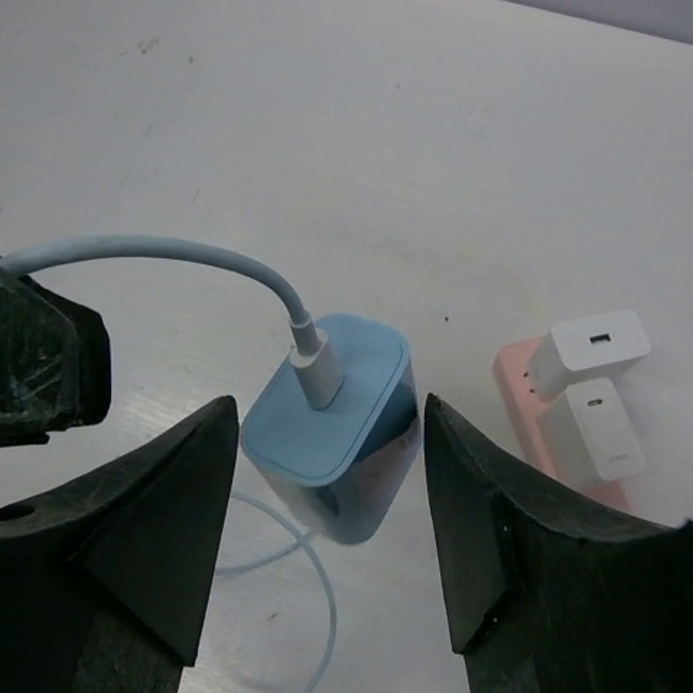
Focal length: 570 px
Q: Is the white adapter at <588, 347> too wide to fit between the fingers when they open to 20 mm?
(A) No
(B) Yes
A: (B)
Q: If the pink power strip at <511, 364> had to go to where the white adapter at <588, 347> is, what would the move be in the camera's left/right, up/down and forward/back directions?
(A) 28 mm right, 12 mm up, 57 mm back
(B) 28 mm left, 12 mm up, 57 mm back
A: (A)
